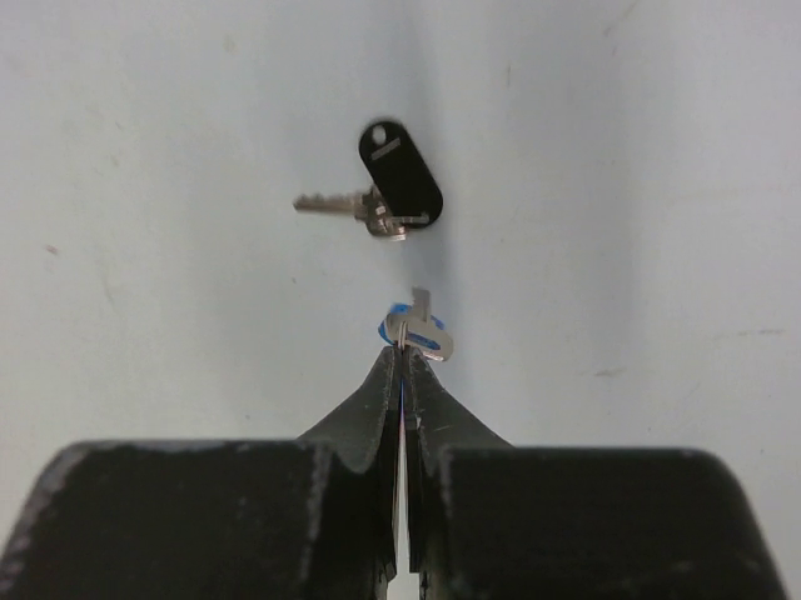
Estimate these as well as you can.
<question>how wide the black-tagged key is in inches?</question>
<answer>0.9 inches</answer>
<question>How long is the black-tagged key physically in inches?</question>
<answer>1.9 inches</answer>
